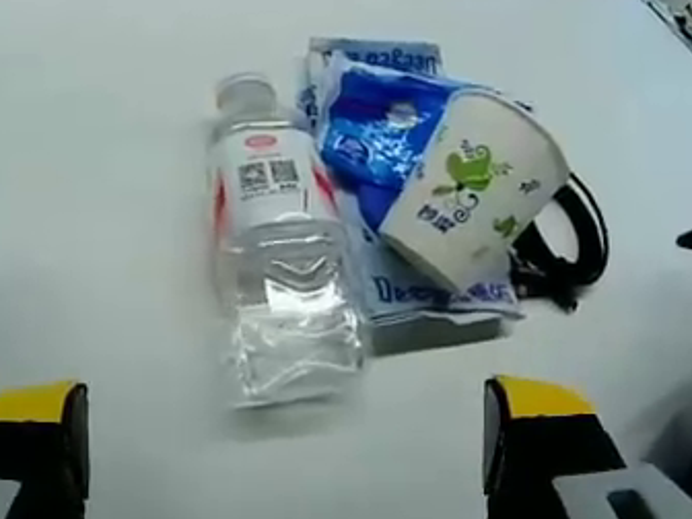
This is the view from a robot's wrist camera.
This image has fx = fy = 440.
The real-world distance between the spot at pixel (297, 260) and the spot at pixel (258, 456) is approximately 0.089 metres.
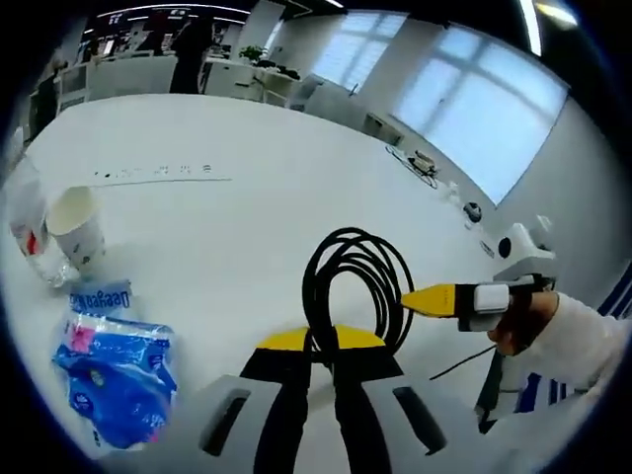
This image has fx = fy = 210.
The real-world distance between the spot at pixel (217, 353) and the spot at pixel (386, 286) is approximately 0.169 metres.
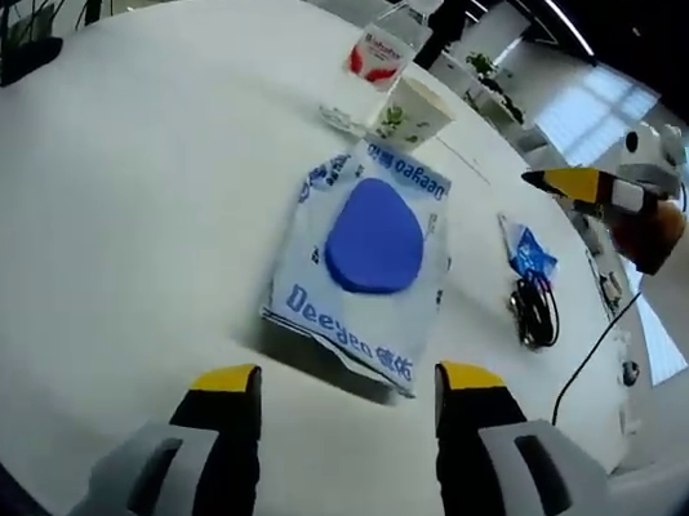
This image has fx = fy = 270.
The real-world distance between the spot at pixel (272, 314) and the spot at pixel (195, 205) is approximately 0.089 metres.
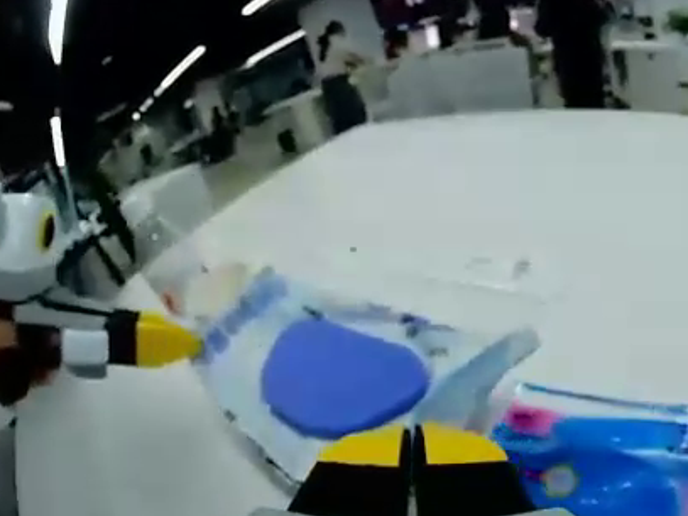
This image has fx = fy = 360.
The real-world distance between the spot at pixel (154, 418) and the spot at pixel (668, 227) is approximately 0.540 metres.
